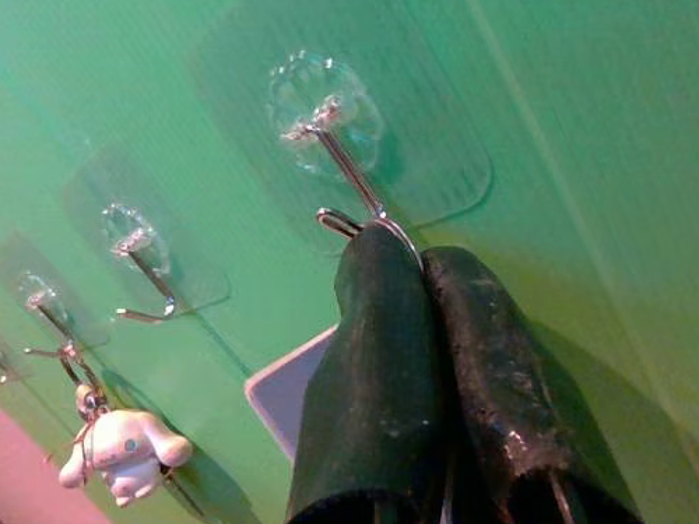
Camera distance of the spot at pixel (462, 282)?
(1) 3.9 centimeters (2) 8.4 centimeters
(2) 8.4 centimeters
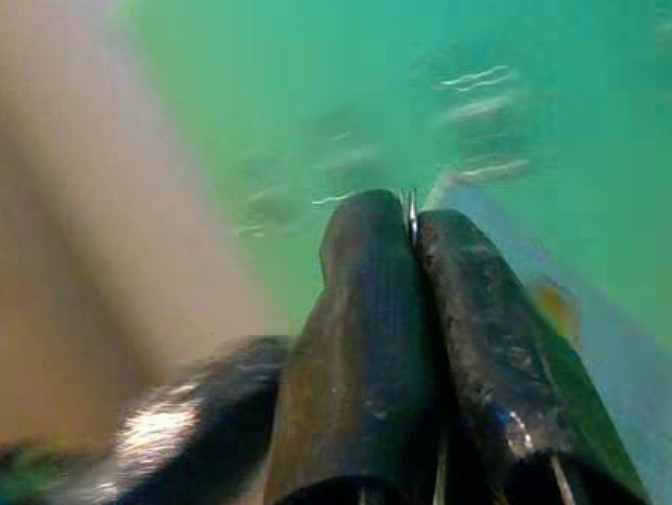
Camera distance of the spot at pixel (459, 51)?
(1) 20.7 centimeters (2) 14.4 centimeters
(1) 20.7 centimeters
